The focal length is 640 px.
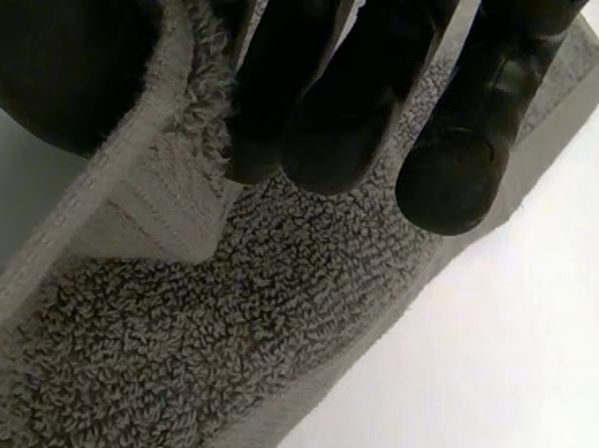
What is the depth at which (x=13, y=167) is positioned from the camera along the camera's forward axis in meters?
0.14

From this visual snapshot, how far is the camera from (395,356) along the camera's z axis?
191 millimetres

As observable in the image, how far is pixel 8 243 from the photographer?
0.427 feet

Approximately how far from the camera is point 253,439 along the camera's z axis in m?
0.14

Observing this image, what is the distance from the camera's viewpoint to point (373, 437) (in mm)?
174

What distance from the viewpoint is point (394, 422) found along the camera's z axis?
0.594 feet
